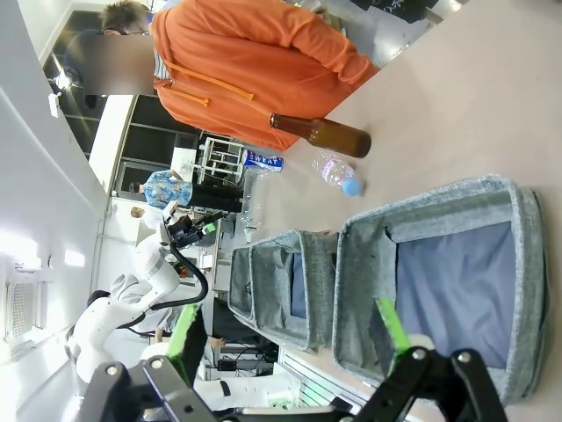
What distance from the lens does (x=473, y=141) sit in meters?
0.35

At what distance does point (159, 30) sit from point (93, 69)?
205 mm

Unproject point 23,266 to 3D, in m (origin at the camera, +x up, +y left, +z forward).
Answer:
(-0.475, 2.477, 2.283)

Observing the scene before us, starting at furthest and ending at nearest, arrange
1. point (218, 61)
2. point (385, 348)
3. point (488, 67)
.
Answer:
point (218, 61), point (488, 67), point (385, 348)

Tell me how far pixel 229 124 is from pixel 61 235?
3.63 metres

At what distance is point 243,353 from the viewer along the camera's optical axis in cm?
257.4

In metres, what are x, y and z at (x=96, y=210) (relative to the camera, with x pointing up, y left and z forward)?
(0.116, 3.242, 4.889)

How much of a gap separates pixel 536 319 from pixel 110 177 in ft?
20.01

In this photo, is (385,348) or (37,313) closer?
(385,348)

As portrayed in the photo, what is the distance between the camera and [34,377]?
235.2 centimetres

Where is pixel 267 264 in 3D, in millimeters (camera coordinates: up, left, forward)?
(-122, 37, 815)

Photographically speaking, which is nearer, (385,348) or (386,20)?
(385,348)

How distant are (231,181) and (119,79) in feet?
15.05

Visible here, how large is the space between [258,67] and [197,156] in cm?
488.8

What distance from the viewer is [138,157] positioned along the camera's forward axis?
18.396ft

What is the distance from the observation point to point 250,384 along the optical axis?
3.161 feet

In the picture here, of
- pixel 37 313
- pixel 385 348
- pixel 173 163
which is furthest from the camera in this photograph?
pixel 173 163

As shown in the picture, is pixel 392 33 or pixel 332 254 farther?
pixel 392 33

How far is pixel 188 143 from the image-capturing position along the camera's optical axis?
5.93m

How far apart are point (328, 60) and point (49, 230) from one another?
3624mm

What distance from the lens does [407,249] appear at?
43.7 cm

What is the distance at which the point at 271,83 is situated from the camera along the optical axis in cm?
77.5

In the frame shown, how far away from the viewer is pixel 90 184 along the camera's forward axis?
4335mm
